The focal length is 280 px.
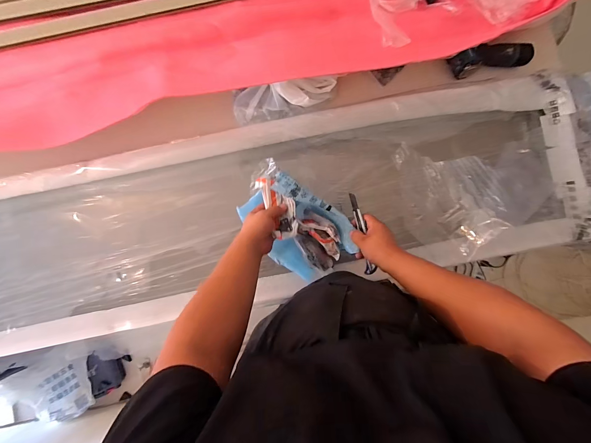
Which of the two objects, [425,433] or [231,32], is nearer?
[425,433]

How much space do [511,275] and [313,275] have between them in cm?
143.8

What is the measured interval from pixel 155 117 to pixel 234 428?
2.215 ft

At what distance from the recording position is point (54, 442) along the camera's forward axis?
1458mm

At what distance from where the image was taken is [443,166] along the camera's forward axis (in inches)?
27.42

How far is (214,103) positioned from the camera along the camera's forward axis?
73.8 centimetres

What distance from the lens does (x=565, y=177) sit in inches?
28.48

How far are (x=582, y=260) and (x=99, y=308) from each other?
7.580 feet

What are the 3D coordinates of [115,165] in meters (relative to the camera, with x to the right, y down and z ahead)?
(-0.473, -0.146, 0.724)

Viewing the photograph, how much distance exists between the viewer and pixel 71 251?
79.2 centimetres

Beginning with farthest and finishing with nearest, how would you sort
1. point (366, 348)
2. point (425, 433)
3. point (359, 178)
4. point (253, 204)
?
point (359, 178) → point (253, 204) → point (366, 348) → point (425, 433)

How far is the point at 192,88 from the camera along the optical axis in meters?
0.72

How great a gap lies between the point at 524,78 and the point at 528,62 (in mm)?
71

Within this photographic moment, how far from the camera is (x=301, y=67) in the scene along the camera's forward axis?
0.75 m

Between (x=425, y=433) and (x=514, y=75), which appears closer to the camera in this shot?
(x=425, y=433)

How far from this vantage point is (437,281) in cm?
43.7

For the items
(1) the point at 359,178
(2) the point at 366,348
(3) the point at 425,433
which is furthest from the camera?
(1) the point at 359,178

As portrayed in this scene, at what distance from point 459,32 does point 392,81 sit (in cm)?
18.0

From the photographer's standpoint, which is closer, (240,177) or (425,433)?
(425,433)

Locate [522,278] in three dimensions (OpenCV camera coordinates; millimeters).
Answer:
(1248, 314, 1517)

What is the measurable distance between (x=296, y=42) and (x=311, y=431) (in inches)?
33.04

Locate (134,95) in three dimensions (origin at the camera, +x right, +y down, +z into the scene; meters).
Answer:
(-0.425, -0.335, 0.729)

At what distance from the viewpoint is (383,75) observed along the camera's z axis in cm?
75.1
